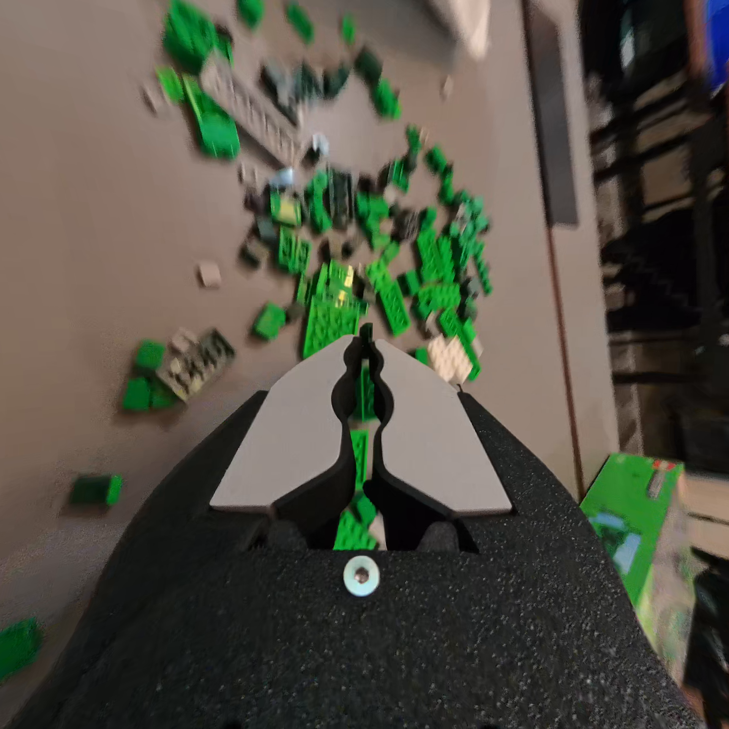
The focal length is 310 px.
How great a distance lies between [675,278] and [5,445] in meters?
1.742

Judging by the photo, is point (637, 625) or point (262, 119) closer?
point (637, 625)

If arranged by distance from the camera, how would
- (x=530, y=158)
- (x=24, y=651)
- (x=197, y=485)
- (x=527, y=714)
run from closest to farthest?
(x=527, y=714) < (x=197, y=485) < (x=24, y=651) < (x=530, y=158)

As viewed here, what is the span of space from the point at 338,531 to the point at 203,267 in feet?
0.500

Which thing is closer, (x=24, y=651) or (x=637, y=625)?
(x=637, y=625)

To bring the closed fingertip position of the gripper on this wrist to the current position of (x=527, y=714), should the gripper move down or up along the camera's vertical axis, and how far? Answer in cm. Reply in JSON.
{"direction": "down", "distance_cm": 5.2}

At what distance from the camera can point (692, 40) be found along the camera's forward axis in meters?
0.993

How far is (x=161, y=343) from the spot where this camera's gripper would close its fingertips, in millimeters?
86

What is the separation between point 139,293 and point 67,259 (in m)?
0.023

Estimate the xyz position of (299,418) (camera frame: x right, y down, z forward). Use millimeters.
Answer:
(-18, 15, 85)

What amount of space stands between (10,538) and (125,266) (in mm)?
101

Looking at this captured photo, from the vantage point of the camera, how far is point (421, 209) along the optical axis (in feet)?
0.740

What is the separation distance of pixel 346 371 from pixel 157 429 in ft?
0.284

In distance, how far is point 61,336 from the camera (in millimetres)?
110

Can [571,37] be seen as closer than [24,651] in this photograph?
No

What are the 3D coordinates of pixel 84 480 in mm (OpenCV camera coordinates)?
(-98, 41, 108)

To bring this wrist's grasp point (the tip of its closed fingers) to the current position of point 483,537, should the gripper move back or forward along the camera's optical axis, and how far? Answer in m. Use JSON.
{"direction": "back", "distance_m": 0.085}

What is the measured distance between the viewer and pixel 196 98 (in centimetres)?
13.5

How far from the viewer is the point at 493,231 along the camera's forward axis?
287mm

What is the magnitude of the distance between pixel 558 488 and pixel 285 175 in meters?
0.173

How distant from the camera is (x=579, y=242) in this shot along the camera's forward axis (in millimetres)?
418

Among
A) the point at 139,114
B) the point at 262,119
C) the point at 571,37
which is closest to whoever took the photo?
the point at 139,114

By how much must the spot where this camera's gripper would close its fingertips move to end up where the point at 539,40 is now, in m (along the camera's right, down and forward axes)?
(0.202, -0.365, 0.210)

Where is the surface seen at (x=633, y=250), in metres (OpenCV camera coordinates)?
(1.112, -0.474, 1.266)

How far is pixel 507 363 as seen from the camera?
0.976 feet

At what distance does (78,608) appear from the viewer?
0.110 metres

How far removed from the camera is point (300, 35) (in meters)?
0.169
